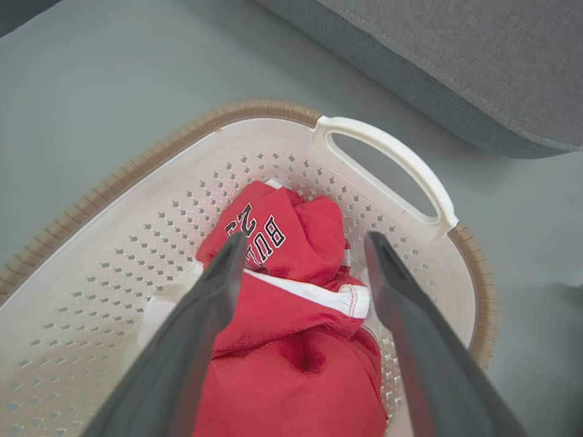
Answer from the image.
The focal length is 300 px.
Between the point at (511, 93) and the point at (23, 119), the object deeper in the scene is the point at (23, 119).
Between the point at (365, 174) and the point at (127, 150), the object deeper in the scene is the point at (127, 150).
Going straight from the point at (511, 93) to the point at (23, 119) covers 49 cm.
Measured from the camera, the point at (401, 203) is 20 cm away.
